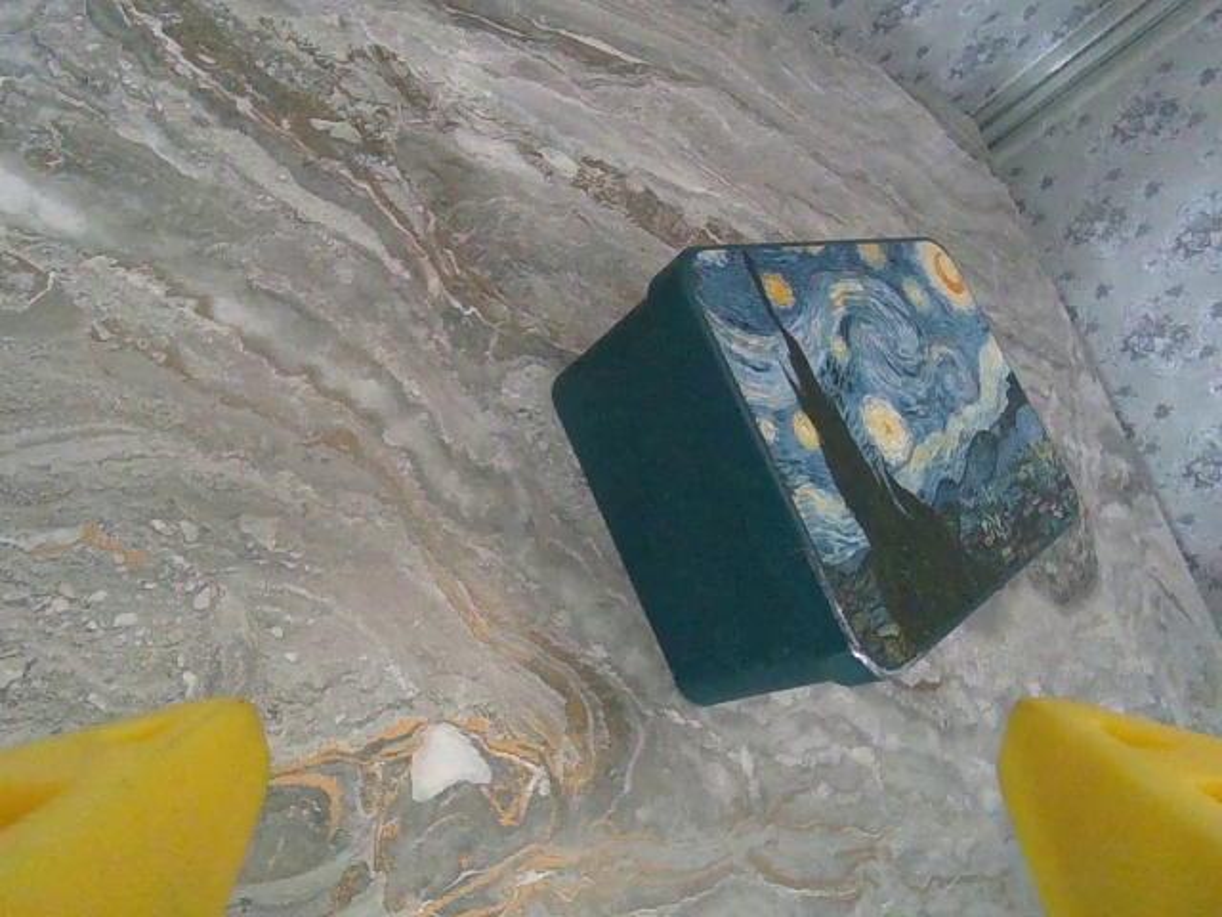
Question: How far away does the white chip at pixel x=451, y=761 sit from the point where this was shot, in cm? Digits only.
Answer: 19.3

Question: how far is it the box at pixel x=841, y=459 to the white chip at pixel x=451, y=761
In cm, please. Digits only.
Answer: 13.4

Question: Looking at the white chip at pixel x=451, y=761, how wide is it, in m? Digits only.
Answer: 0.018

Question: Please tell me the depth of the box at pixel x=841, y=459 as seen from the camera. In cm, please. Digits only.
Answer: 21.3

